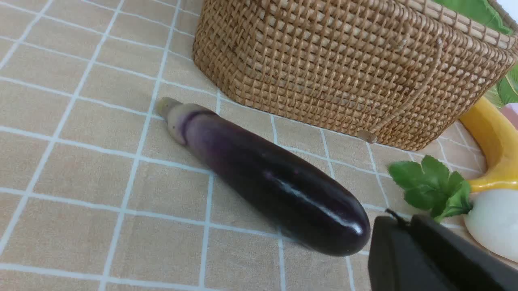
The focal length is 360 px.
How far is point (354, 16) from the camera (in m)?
0.24
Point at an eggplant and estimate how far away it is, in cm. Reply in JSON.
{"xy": [274, 189], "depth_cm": 20.7}
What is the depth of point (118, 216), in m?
0.21
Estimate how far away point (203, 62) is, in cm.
30.8
